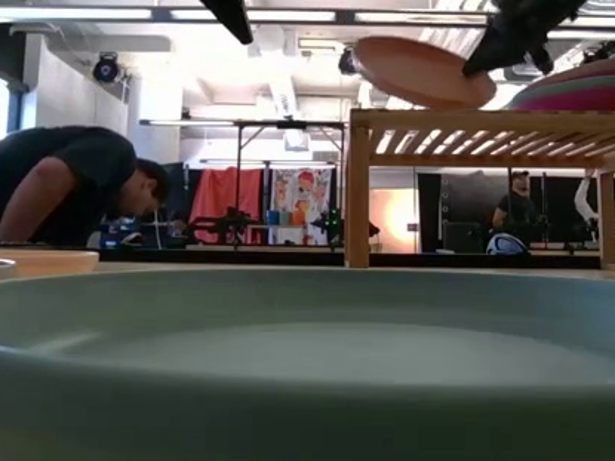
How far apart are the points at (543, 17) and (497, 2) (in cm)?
8.4
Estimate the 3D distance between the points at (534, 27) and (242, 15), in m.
0.354
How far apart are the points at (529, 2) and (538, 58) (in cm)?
10.9
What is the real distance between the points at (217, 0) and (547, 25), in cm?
39.9
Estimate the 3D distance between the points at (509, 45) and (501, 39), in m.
0.023
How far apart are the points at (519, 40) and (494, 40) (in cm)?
3.4
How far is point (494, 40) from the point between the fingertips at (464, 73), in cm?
5.5
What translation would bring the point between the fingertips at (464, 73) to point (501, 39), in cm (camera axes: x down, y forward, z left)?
-3.4, -3.8, -3.6
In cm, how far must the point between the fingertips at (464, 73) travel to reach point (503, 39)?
6.4
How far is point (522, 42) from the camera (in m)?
0.631
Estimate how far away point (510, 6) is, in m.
0.544
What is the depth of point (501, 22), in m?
0.600
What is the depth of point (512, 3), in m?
0.541
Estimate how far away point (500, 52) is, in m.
0.611
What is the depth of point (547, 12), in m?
0.585
